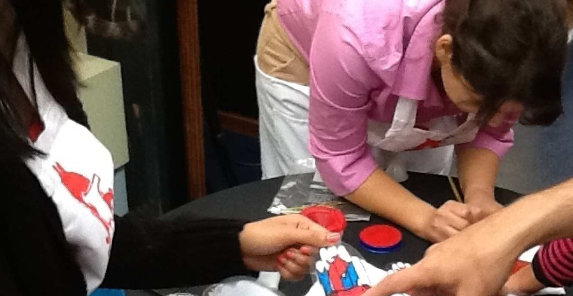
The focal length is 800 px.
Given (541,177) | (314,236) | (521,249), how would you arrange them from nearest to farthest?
(521,249) < (314,236) < (541,177)

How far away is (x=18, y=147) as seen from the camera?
675 millimetres

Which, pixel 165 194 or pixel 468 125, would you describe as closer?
pixel 468 125

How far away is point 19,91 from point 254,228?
0.36 meters

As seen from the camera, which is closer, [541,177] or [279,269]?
[279,269]

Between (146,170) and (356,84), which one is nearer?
(356,84)

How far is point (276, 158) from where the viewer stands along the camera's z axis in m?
1.64

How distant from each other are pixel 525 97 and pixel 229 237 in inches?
17.9

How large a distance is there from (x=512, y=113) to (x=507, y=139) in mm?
214

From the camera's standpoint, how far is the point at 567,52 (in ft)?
3.76

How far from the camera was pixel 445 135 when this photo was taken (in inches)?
51.6

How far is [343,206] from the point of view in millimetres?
1276

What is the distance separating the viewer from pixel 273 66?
1.54m

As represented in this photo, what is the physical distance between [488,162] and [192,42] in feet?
2.72

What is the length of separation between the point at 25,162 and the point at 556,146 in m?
2.32

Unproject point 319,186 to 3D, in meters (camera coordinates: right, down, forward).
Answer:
(0.06, 0.06, 1.33)

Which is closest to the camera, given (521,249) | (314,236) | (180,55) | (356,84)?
(521,249)

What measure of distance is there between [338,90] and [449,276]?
1.59 ft

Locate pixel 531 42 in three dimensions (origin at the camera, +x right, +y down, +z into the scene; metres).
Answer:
(0.33, -0.14, 1.09)

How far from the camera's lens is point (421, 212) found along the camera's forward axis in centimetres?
120

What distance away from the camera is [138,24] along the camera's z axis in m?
1.89

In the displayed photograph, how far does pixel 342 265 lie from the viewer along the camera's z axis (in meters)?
1.10

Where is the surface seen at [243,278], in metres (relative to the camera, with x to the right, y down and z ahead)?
(-0.06, 0.17, 1.06)
